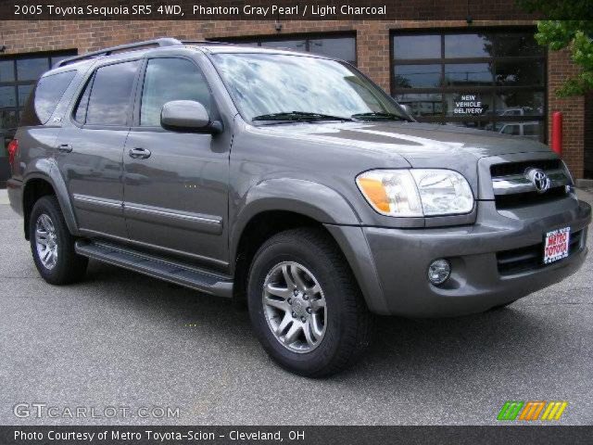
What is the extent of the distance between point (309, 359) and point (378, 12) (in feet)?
36.0

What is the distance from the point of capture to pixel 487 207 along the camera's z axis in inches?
122

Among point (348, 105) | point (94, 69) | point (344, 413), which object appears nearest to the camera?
point (344, 413)

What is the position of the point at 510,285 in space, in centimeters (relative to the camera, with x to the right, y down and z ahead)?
(107, 31, 310)

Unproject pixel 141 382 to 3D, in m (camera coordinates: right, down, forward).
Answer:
(-0.85, 0.88, 3.39)

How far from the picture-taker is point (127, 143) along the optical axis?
14.6 ft

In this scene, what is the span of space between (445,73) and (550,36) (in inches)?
141

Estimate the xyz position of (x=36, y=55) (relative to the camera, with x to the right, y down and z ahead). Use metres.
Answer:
(-6.14, -3.95, 14.63)

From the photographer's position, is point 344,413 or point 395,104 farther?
point 395,104

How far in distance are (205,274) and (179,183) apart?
61cm

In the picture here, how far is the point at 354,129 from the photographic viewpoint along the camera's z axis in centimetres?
371

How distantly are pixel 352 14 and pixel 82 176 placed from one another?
9335mm

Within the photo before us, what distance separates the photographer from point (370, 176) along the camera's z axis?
3.05 m

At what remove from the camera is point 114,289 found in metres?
5.43

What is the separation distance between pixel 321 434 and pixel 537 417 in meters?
1.03

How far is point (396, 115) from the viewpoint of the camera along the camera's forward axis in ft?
15.0

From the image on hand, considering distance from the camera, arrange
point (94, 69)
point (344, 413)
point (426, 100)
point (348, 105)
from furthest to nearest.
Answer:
point (426, 100) → point (94, 69) → point (348, 105) → point (344, 413)

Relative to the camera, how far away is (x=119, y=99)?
4.74 metres

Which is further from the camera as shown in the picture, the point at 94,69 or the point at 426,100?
the point at 426,100

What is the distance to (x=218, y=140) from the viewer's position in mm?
3797

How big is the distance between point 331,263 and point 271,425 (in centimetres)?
84

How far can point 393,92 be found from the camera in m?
13.1

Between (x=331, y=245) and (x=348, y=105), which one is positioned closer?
(x=331, y=245)
